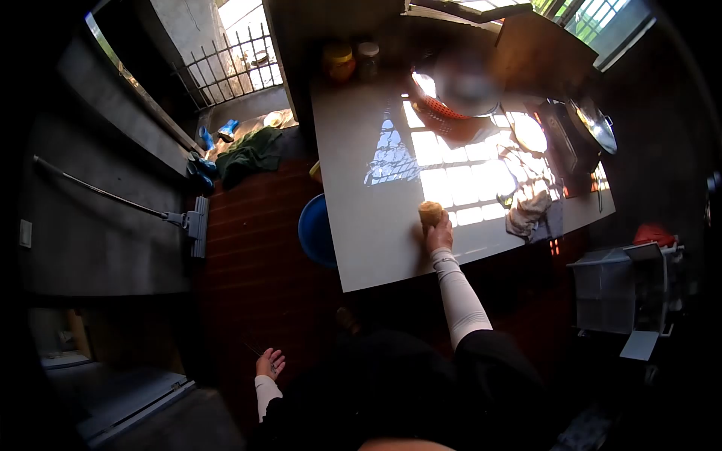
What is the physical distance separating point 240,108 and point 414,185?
220.4cm

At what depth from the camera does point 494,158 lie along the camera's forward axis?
0.75 m

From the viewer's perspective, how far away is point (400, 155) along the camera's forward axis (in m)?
0.71

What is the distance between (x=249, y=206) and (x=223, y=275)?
464 millimetres

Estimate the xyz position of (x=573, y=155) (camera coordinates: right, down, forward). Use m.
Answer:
(0.885, -0.330, 0.681)

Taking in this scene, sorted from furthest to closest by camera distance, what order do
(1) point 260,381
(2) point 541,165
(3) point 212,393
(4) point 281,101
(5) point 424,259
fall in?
(4) point 281,101
(3) point 212,393
(2) point 541,165
(5) point 424,259
(1) point 260,381

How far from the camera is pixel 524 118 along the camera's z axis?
0.77 m

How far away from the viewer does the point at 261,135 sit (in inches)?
54.07

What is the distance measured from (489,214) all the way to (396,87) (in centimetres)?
57.5

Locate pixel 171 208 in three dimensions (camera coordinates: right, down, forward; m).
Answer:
(-1.337, -0.146, 1.109)

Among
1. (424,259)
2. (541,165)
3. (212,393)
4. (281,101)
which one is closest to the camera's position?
(424,259)

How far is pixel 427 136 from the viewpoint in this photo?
735 millimetres

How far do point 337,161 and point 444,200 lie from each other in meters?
0.35

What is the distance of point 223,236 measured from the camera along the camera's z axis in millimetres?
1240

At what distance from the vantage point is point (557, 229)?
710 millimetres

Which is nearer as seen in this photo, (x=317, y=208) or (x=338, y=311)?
(x=317, y=208)

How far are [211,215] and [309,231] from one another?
85.7 centimetres

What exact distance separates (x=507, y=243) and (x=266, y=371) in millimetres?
837

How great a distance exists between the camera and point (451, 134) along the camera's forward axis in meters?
0.77

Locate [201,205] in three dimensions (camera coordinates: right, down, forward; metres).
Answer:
(-1.099, -0.157, 1.193)

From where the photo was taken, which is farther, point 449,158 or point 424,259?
point 449,158

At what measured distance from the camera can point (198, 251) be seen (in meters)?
1.14

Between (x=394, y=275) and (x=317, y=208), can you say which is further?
(x=317, y=208)
